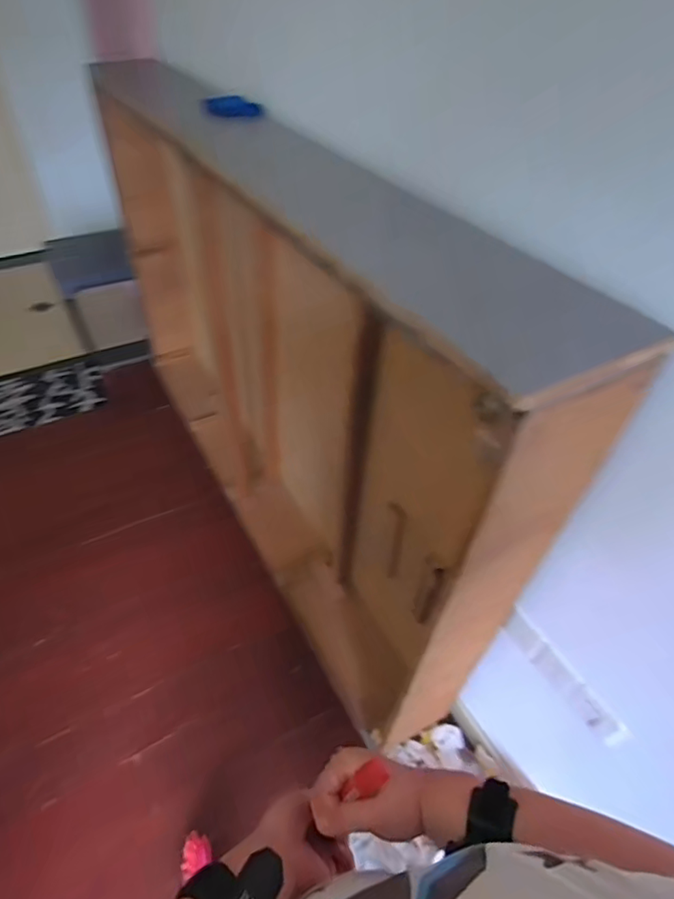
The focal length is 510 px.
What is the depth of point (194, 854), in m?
1.161
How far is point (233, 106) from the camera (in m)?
1.239
